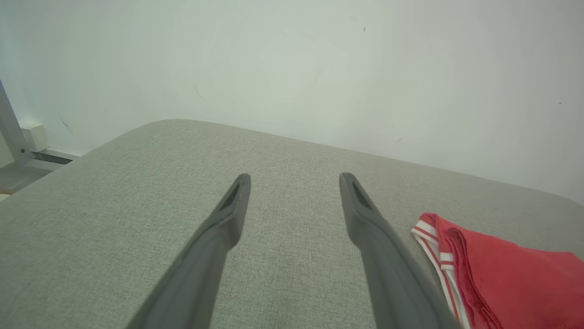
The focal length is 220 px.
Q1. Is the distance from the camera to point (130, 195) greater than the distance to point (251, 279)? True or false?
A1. true

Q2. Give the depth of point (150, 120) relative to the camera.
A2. around 634 millimetres

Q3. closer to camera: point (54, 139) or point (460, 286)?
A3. point (460, 286)

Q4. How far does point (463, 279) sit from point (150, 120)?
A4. around 766 millimetres

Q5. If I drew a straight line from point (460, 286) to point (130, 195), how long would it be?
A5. around 356 millimetres

